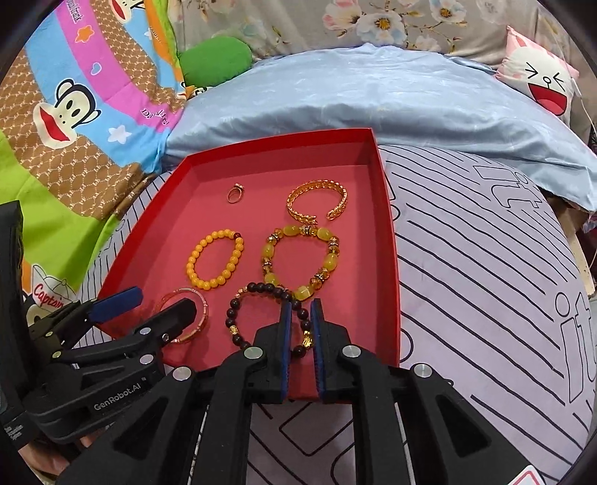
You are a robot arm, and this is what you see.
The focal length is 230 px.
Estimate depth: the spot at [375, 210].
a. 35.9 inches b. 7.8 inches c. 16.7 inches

b

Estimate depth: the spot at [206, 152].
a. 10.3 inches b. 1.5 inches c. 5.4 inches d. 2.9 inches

a

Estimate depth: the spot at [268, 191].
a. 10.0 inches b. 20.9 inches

a

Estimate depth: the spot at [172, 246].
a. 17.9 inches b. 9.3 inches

b

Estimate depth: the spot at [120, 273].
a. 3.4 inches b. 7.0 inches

b

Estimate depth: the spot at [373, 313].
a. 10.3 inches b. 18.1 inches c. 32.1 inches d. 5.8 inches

d

